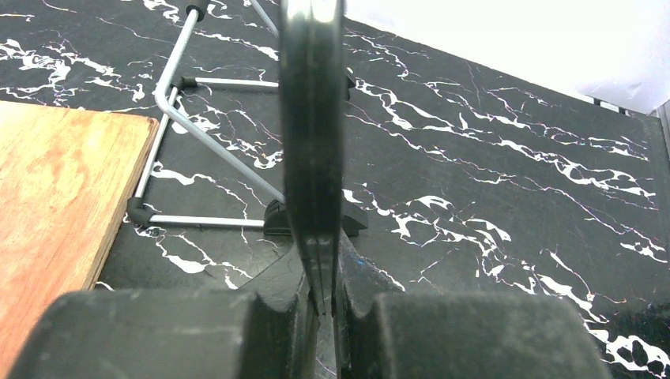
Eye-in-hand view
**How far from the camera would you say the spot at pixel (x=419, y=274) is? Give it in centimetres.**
24.7 centimetres from the camera.

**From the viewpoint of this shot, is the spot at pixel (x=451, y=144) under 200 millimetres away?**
no

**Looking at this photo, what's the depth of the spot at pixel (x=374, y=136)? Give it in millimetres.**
315 millimetres or so.

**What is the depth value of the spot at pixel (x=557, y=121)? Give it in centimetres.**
Roughly 35.8 centimetres from the viewpoint.

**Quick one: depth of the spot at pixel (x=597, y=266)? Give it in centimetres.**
26.7 centimetres or so.

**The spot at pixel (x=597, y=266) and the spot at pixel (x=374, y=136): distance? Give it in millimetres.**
My estimate is 209 millimetres.

